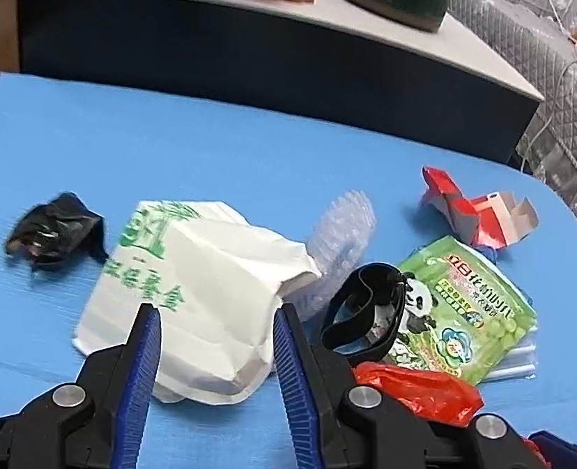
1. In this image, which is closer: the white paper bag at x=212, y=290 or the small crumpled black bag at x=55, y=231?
white paper bag
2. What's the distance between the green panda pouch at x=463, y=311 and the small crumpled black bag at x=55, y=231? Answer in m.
0.256
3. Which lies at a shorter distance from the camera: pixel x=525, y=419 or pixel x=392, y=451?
pixel x=392, y=451
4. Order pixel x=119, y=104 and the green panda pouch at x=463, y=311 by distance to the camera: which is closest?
green panda pouch at x=463, y=311
